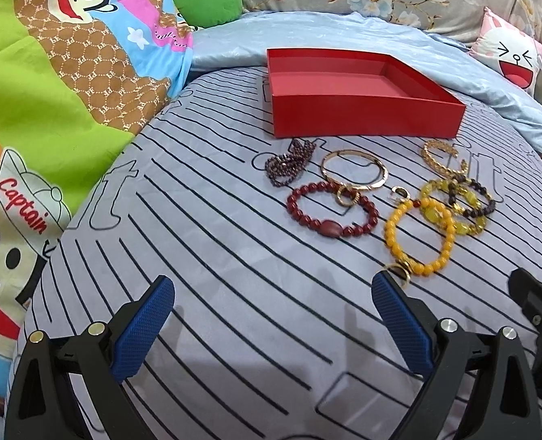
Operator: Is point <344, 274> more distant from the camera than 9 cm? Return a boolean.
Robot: true
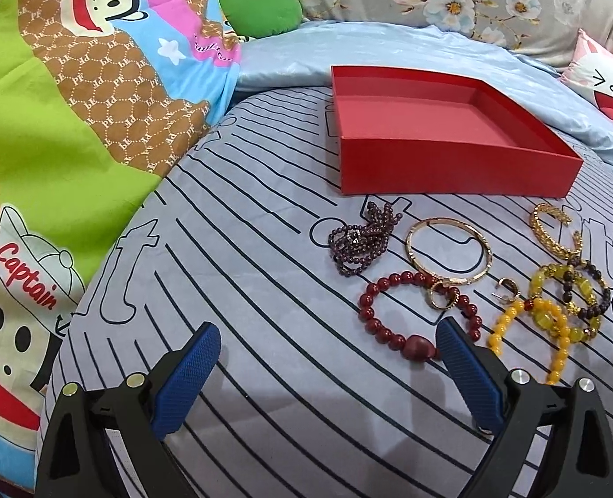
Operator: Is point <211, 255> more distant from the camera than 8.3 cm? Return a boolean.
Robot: true
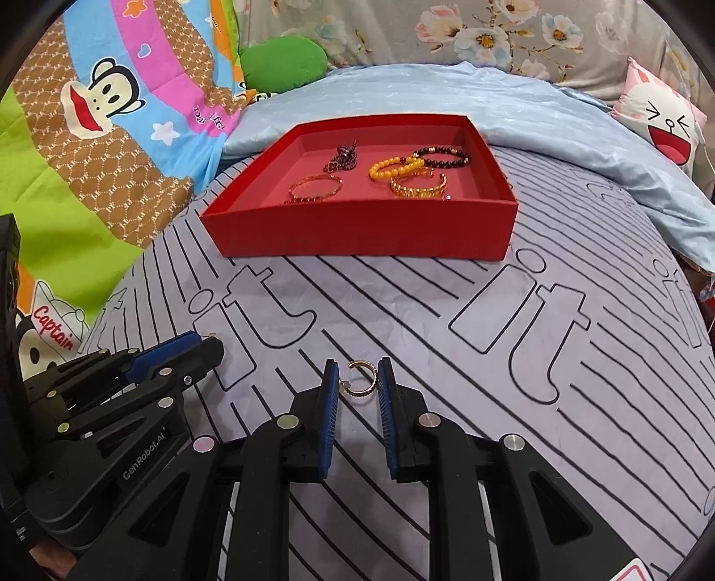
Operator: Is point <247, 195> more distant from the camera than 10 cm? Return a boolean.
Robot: true
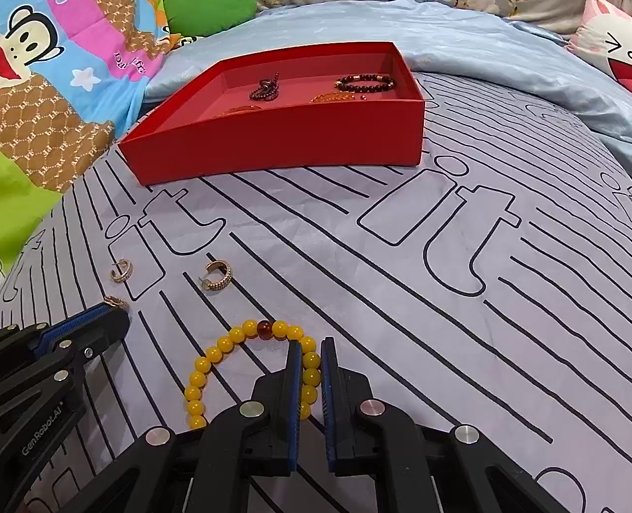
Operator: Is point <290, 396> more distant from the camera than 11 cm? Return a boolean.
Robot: false
